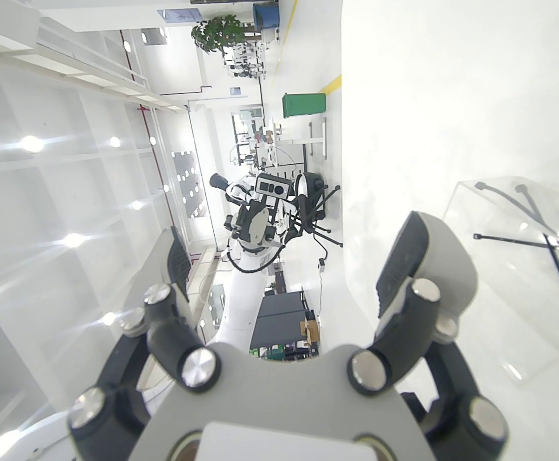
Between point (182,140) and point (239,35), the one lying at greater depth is point (182,140).
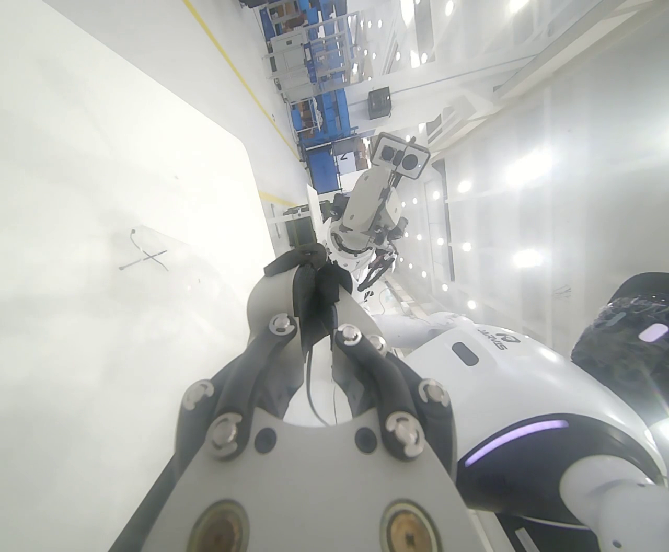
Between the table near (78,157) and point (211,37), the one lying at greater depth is point (211,37).
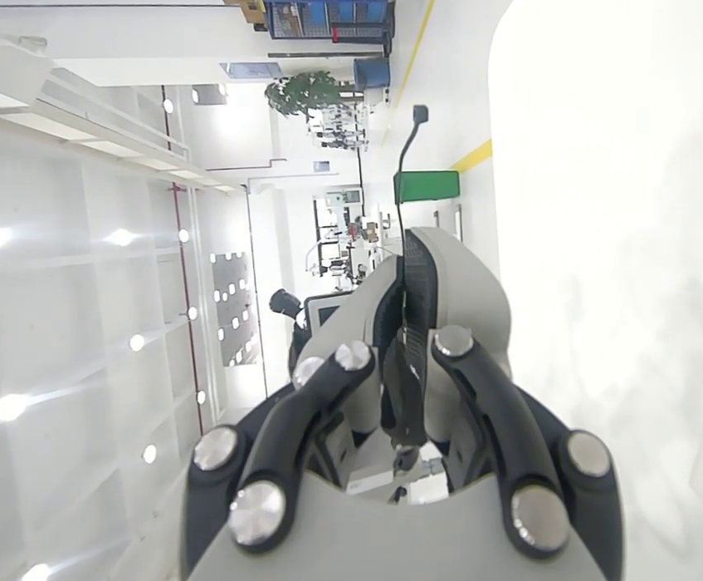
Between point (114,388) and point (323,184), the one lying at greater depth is point (323,184).
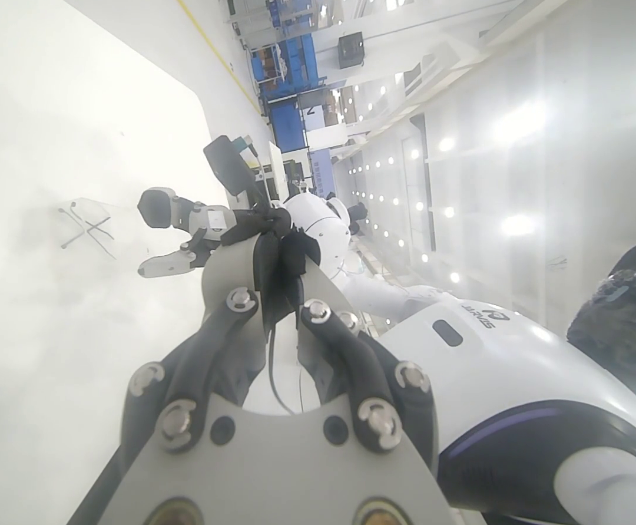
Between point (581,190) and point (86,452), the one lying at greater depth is point (581,190).
